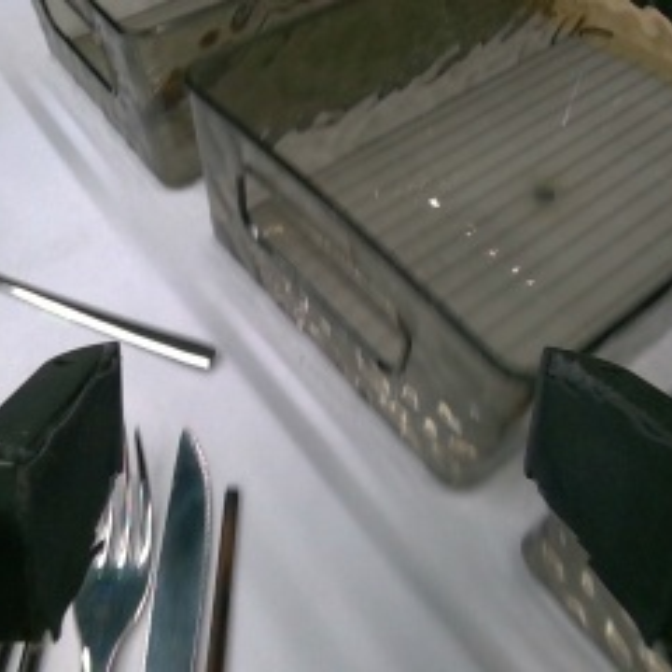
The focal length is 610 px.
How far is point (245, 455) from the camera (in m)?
0.209
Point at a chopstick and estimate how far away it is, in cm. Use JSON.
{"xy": [219, 628], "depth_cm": 17.8}
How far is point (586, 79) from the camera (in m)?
0.312
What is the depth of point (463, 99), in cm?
30.7
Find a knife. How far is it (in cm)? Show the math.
Position in the image: (180, 575)
Endpoints: (159, 550), (206, 557)
Span in the image = √((206 - 159)² + (557 - 550)²) = 48 px
Physical span ≈ 1.5 cm
Depth = focal length × physical span / span in the image = 610 × 1.5 / 48 = 19.1 cm
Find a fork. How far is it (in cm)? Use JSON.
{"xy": [110, 597], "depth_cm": 18.2}
